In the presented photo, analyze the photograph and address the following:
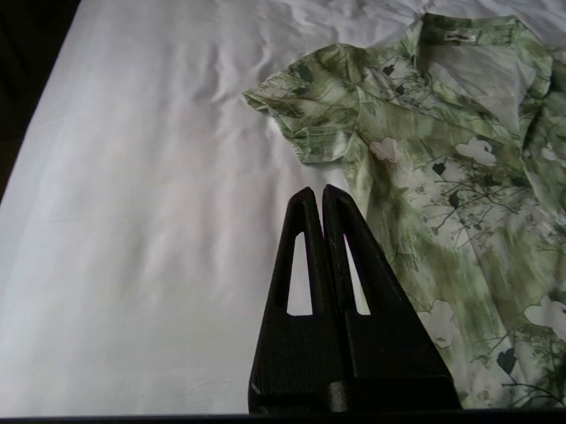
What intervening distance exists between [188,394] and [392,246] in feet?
0.761

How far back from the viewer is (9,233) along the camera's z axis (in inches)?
13.48

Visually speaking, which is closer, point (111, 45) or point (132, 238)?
point (132, 238)

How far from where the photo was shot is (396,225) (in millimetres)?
408

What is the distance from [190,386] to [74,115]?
32.8cm

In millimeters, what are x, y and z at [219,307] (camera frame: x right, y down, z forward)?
(-56, 83, 331)

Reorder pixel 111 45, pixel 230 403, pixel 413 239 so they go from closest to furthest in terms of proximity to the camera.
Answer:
pixel 230 403, pixel 413 239, pixel 111 45

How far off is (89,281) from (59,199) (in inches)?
3.78

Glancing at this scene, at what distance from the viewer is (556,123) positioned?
20.53 inches

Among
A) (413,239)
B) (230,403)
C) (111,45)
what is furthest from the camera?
(111,45)

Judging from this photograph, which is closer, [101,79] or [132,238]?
[132,238]

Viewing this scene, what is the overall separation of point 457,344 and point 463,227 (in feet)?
0.424

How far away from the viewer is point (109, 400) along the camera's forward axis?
29.3 cm

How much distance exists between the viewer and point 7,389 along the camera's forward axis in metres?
0.280

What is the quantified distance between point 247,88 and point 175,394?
391 mm

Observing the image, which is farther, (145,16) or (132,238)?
(145,16)

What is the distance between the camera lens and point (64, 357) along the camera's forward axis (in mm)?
294

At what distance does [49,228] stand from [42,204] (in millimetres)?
30

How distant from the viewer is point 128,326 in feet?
1.023

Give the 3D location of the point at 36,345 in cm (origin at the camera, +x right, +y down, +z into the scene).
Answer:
(-19.1, 10.3, 29.3)

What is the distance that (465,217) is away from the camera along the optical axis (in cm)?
41.8

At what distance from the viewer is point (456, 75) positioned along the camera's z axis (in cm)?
56.9

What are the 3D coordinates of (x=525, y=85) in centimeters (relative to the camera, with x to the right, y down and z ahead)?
(35.4, -18.6, 56.1)
